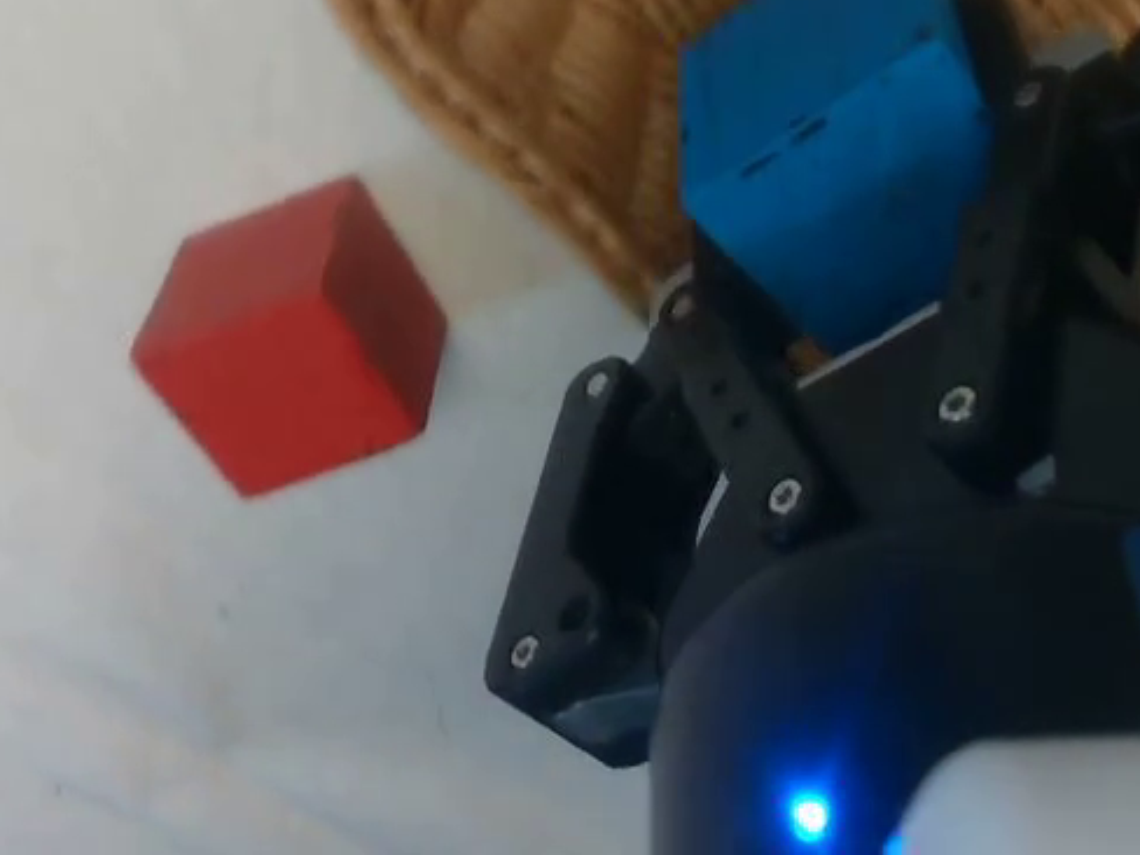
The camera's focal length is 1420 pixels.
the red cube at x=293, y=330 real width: 0.070 m
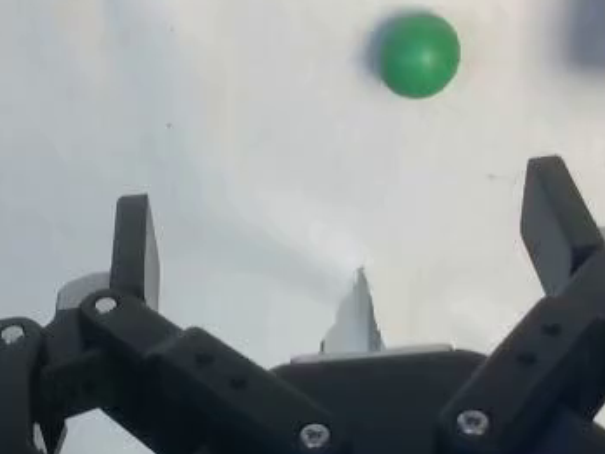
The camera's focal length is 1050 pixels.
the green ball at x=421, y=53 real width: 0.041 m
